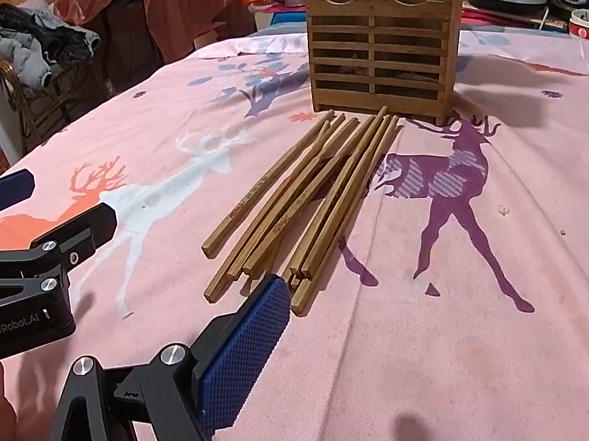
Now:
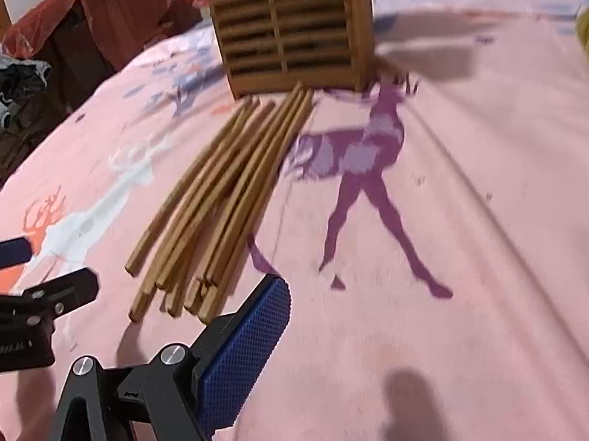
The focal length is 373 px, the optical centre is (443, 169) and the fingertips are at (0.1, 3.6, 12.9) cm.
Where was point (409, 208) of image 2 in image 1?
[495, 234]
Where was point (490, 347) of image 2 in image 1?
[564, 357]
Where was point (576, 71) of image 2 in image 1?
out of view
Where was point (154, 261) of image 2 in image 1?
[240, 246]
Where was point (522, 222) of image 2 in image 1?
out of view
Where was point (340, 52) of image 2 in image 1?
[429, 86]
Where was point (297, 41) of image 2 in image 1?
[389, 68]
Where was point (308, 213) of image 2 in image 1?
[400, 226]
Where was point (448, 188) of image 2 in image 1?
[531, 221]
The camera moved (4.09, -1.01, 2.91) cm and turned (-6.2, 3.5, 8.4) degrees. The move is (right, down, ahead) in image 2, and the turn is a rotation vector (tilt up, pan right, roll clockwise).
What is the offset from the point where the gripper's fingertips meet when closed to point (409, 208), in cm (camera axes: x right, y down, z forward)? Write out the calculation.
In image 1: (495, 234)
Lens distortion: small
Without the rotation = (495, 234) rotated by (6.2, -3.5, -8.4) degrees = (477, 186)
Shift in x = 477 - 409 = 68 px
Pixels from centre = 477 - 443 = 34 px
Depth = (focal length · move right - pixels from centre · move ahead) / shift = (373 · 4.09 - 34 · 2.91) / 68 = (1525.57 - 98.94) / 68 = 1426.63 / 68 = 21.0 cm
Right of the camera = (x - centre x) · depth / focal length = (409 - 443) · 21.0 / 373 = -1.9 cm
Down from the camera = (y - centre y) · depth / focal length = (208 - 169) · 21.0 / 373 = 2.2 cm
From the fingertips = (right, down, depth) - fingertips = (-1.9, 2.2, 21.0) - (0.1, 3.6, 12.9) = (-2.0, -1.4, 8.1) cm
Between the fingers? no
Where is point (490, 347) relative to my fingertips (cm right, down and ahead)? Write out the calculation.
In image 1: (564, 357)
Lens distortion: too large to triangulate
Estimated depth ≈ 14.1 cm
Right of the camera ≈ 1.9 cm
Down from the camera ≈ 7.4 cm
From the fingertips = (right, down, depth) - fingertips = (1.9, 7.4, 14.1) - (0.1, 3.6, 12.9) = (1.8, 3.8, 1.2) cm
Between the fingers? no
